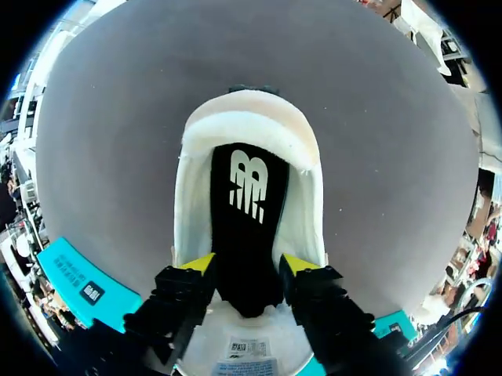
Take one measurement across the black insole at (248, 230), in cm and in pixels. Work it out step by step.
True size ≈ 5.4 cm
Edges: (212, 228), (275, 232)
Apparent size = √((275 − 212)² + (232 − 228)²) = 63 px
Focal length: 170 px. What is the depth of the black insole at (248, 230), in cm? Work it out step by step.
Distance from the camera = focal length × true size / apparent size = 170 × 5.4 / 63 = 14.6 cm
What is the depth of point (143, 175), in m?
0.17
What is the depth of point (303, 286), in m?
0.07
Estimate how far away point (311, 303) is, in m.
0.06
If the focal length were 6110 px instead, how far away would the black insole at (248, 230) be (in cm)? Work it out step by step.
Distance from the camera = focal length × true size / apparent size = 6110 × 5.4 / 63 = 523.7 cm
